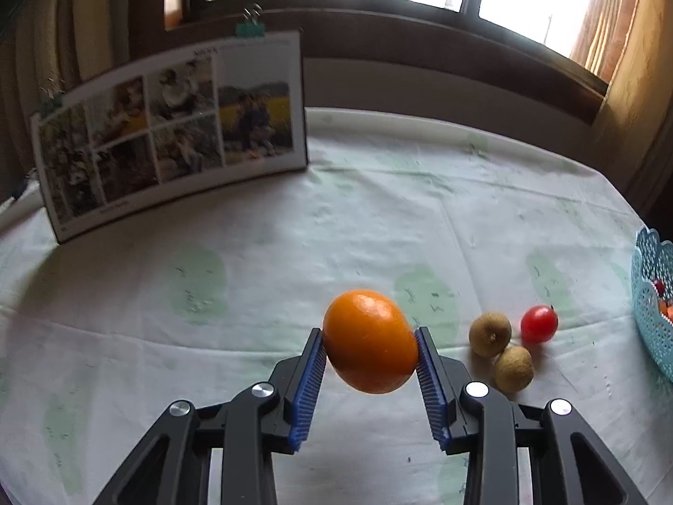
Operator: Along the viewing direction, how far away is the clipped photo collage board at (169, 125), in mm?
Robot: 182 millimeters.
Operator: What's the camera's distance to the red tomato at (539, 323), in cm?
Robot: 16.0 centimeters.
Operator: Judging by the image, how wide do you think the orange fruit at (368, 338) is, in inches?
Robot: 1.3 inches.
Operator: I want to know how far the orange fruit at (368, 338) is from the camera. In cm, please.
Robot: 10.0 centimeters.
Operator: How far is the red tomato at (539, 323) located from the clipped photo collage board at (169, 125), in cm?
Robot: 32.5 centimeters.
